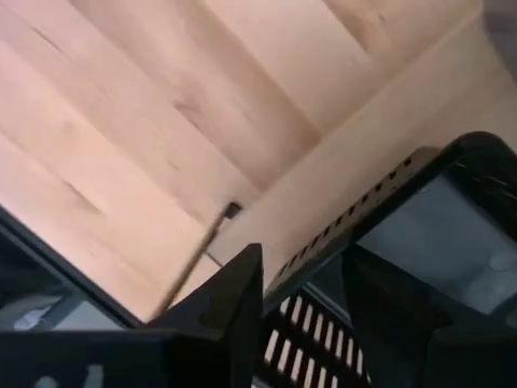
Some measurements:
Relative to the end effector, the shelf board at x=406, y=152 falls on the right.
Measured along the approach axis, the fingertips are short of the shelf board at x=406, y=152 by 4 centimeters.
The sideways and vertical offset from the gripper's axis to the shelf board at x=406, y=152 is 4 centimeters right and 2 centimeters up.
